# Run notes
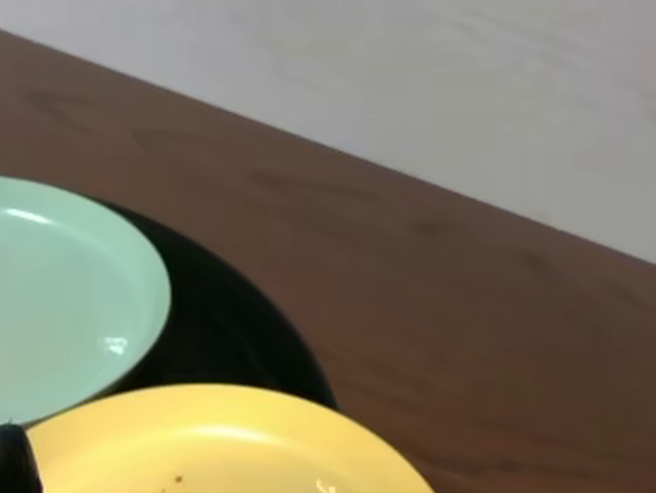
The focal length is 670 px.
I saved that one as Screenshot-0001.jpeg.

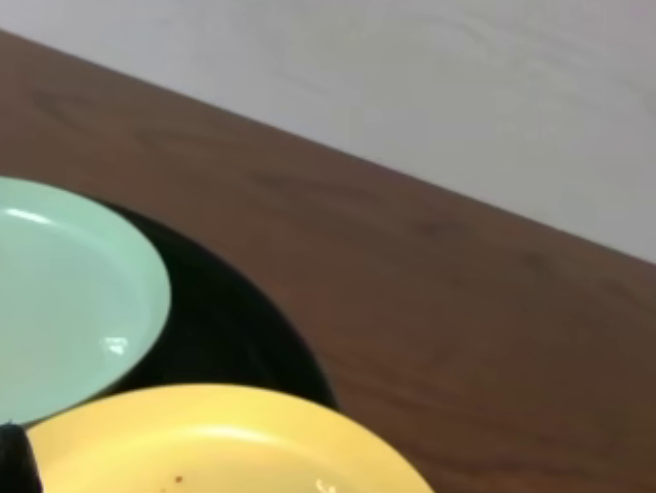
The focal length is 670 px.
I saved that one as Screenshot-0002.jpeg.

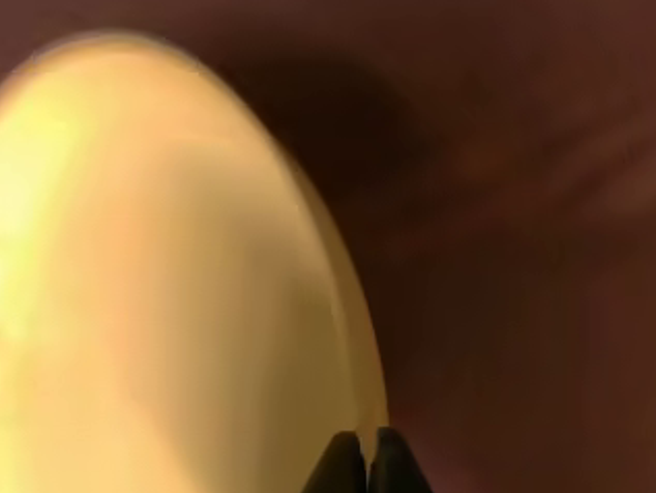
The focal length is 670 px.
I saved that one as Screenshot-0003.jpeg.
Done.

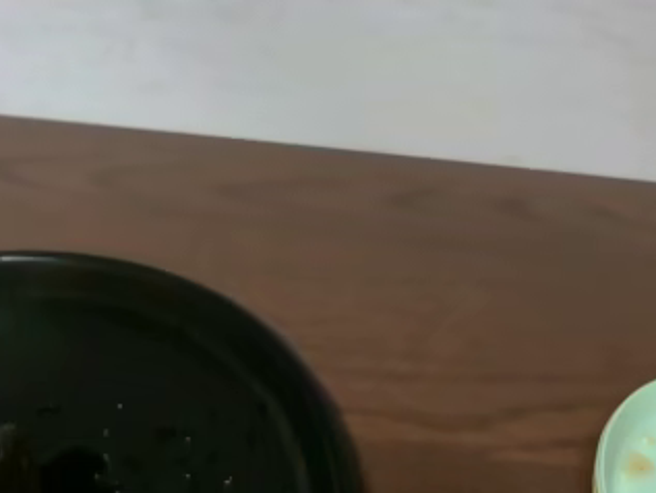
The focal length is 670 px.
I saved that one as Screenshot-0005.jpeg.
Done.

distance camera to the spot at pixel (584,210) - 0.542 metres.
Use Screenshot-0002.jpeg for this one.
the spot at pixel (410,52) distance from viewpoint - 0.556 metres.
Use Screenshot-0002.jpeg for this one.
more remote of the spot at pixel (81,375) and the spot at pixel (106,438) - The spot at pixel (81,375).
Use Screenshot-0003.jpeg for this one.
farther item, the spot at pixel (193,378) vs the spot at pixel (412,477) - The spot at pixel (193,378).
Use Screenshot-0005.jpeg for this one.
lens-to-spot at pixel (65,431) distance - 0.313 metres.
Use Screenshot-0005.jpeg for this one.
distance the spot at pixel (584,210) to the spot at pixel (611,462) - 0.301 metres.
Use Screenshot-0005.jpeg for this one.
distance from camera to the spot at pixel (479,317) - 0.408 metres.
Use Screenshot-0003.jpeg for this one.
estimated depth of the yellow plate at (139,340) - 0.121 metres.
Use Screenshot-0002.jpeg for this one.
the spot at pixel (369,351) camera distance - 0.385 metres.
